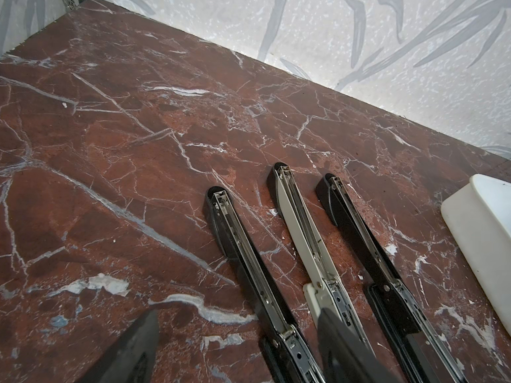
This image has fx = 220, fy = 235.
[request] From the fingertips, how far forward (along the gripper axis) is the white rounded plastic tray @ (500, 224)? Report lengths in inches.
[reply] about 7.0 inches
[request] Please report the left/right offset of the white rounded plastic tray @ (500, 224) from the gripper. Report lengths in inches.
[reply] right by 13.7 inches
